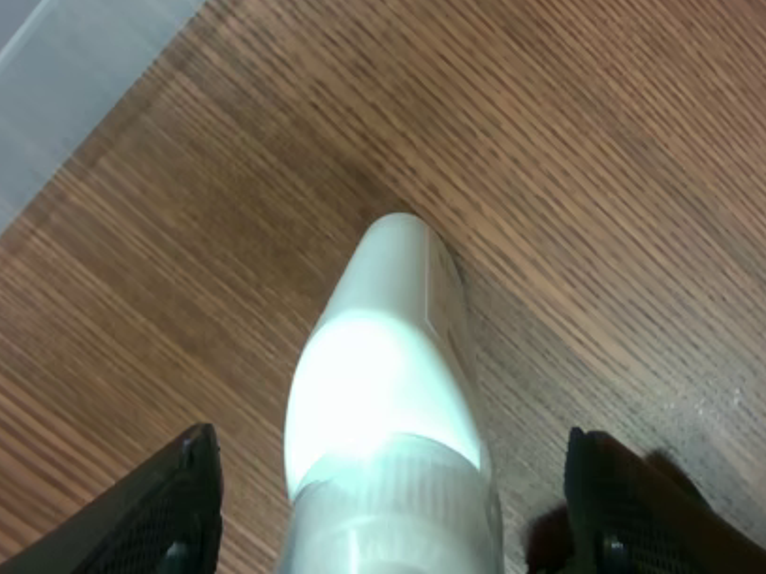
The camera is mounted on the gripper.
How far forward is the container @ <15, 0>, measured from the fingertips along where the gripper points, in centimeters? Format: JSON Answer: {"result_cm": 10.7}
Check the distance from my fingertips to the white bottle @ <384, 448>. (in centimeters) Format: JSON Answer: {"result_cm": 1.1}
gripper has to go left to reach the container @ <15, 0>? Format: JSON Answer: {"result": true}
Up or down in the image to point at the container @ <15, 0>? Format: JSON Answer: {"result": "up"}
